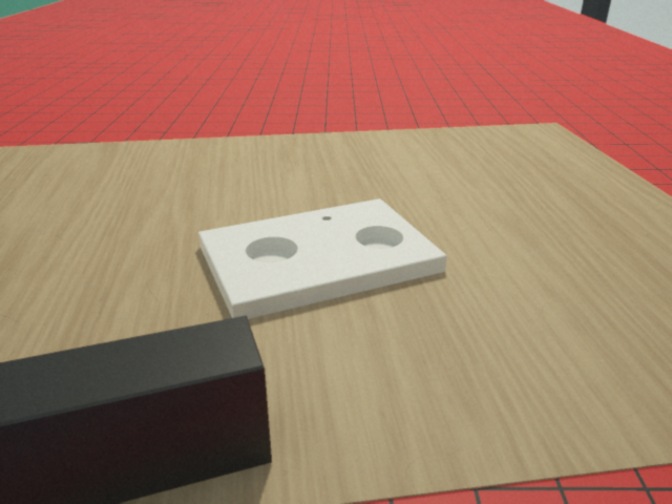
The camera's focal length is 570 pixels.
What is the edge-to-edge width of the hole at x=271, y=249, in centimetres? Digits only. 2.5
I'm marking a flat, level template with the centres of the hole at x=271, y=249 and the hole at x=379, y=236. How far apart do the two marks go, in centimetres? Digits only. 5.4
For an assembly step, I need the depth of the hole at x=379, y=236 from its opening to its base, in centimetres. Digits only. 0.8
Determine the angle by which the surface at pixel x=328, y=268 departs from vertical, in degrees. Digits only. 90
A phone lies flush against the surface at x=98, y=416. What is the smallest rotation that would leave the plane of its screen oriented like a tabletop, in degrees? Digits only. 90
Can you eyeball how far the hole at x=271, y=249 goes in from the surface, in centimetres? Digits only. 0.8
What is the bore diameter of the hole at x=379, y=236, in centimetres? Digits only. 2.4
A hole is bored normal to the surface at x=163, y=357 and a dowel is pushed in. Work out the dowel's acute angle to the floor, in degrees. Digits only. 90
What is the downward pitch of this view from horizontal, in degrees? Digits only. 30
